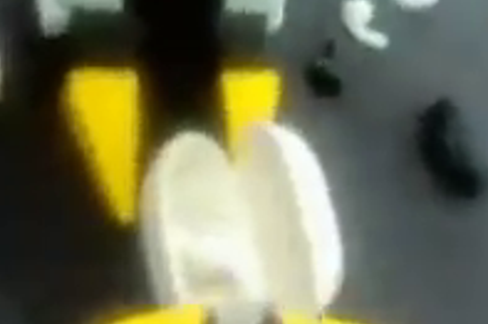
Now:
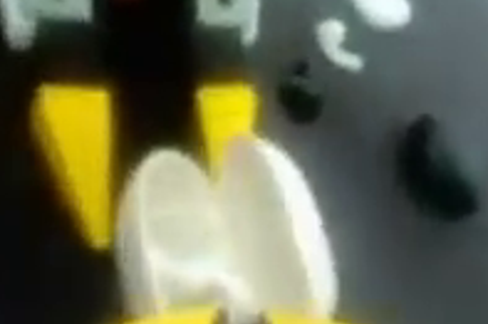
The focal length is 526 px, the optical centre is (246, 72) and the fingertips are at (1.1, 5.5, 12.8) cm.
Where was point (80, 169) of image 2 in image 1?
[108, 153]
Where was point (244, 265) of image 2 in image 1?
[260, 250]
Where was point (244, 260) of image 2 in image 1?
[260, 245]
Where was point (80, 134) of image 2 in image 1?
[108, 119]
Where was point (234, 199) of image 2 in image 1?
[253, 183]
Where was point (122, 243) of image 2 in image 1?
[144, 227]
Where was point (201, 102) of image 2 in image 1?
[226, 86]
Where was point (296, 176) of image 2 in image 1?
[312, 165]
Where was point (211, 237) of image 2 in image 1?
[230, 221]
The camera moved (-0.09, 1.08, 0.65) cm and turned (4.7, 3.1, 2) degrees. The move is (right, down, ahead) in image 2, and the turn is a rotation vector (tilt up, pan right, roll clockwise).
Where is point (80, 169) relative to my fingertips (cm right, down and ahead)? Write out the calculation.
Match in image 1: (108, 153)
Lens distortion: small
Without the rotation = (108, 153) rotated by (-4.7, -3.1, -2) degrees = (78, 205)
Parallax in y = 205 - 169 = 36 px
Pixels from centre = 205 - 72 = 133 px
Depth = (focal length * move down - pixels from centre * move ahead) / parallax = (526 * 1.08 - 133 * 0.65) / 36 = (568.08 - 86.45) / 36 = 481.63 / 36 = 13.4 cm
Right of the camera ≈ -4.4 cm
Down from the camera ≈ 2.6 cm
From the fingertips = (right, down, depth) - fingertips = (-4.4, 2.6, 13.4) - (1.1, 5.5, 12.8) = (-5.5, -2.9, 0.6) cm
Would closing now pinch that exact spot? no
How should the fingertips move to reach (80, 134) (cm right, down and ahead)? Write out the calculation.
Match in image 1: (108, 119)
Lens distortion: small
Without the rotation = (108, 119) rotated by (-4.7, -3.1, -2) degrees = (78, 169)
Parallax in y = 169 - 134 = 35 px
Pixels from centre = 169 - 72 = 97 px
Depth = (focal length * move down - pixels from centre * move ahead) / parallax = (526 * 1.08 - 97 * 0.65) / 35 = (568.08 - 63.05) / 35 = 505.03 / 35 = 14.4 cm
Right of the camera ≈ -4.7 cm
Down from the camera ≈ 1.8 cm
From the fingertips = (right, down, depth) - fingertips = (-4.7, 1.8, 14.4) - (1.1, 5.5, 12.8) = (-5.8, -3.7, 1.6) cm
Would closing now pinch that exact spot? no
